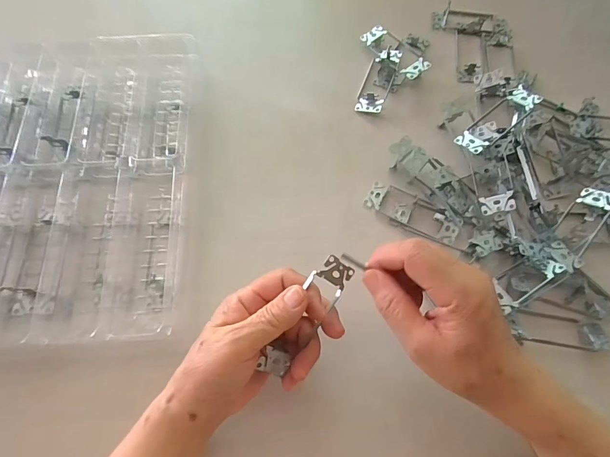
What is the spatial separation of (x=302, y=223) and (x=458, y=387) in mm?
224

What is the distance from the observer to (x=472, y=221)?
1.300ft

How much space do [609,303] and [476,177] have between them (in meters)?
0.18

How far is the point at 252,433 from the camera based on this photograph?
341mm

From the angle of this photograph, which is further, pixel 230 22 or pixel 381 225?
pixel 230 22

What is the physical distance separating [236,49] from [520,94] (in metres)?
0.35

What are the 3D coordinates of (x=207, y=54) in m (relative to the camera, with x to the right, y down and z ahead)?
(-0.122, -0.219, 0.477)

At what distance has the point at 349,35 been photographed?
1.653 ft

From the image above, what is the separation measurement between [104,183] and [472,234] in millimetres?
387

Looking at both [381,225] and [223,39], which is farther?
[223,39]

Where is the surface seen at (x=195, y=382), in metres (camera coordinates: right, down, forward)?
(-0.077, 0.110, 0.270)

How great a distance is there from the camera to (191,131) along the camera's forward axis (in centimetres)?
42.9

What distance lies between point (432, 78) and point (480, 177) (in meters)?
0.15

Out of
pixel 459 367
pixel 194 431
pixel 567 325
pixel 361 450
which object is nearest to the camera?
pixel 459 367

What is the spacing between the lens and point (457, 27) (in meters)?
0.51

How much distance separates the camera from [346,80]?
18.66 inches

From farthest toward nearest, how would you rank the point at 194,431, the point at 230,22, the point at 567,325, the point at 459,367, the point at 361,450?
the point at 230,22, the point at 567,325, the point at 361,450, the point at 194,431, the point at 459,367

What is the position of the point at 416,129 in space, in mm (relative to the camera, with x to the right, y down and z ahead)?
(135, -119, 446)

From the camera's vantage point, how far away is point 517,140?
417mm

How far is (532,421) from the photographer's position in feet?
0.82

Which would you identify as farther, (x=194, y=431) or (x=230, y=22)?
(x=230, y=22)

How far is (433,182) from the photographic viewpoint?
397 mm

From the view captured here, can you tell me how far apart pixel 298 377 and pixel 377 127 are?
30.0cm
